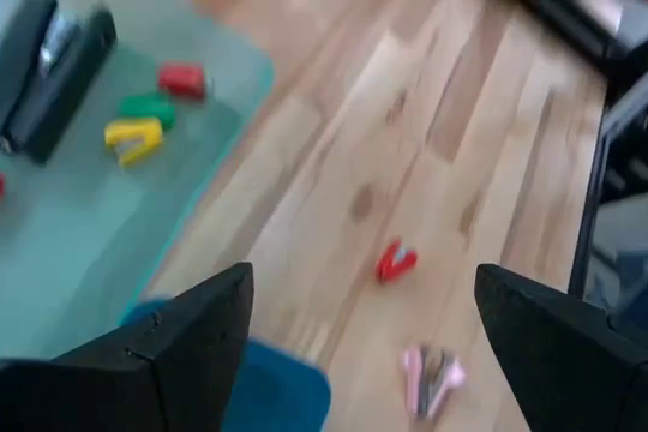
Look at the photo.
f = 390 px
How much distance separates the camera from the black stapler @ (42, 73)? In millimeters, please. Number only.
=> 262
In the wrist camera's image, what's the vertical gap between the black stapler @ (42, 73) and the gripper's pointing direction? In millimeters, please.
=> 60 up
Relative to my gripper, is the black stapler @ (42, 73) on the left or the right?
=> left
